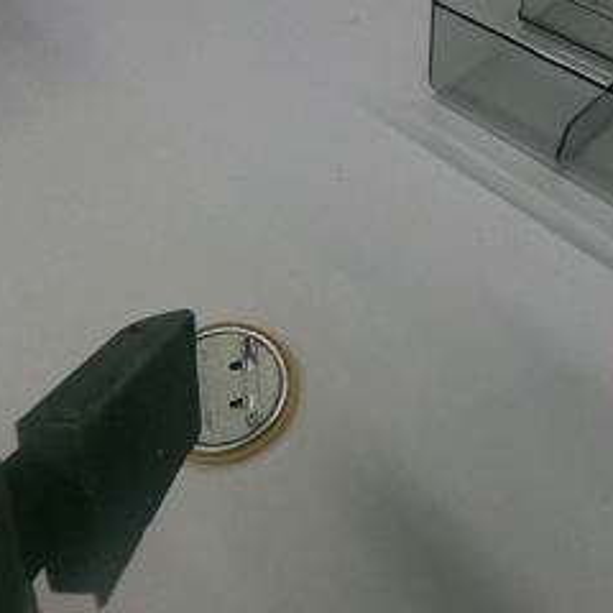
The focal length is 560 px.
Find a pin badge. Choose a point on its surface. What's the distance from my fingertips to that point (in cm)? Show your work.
Where the fingertips would meet: pixel (403, 338), depth ≈ 11.2 cm
Pin badge: pixel (243, 389), depth ≈ 16.6 cm
Ahead = object depth - fingertip depth = 16.6 - 11.2 = 5.4 cm
Right of the fingertips ≈ -4.3 cm
Down from the fingertips ≈ 1.8 cm
Total distance = √(ahead² + right² + down²) = √(5.4² + (-4.3)² + 1.8²) = 7.1 cm
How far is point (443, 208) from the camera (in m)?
0.20
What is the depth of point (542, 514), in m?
0.15
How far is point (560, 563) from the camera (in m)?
0.14
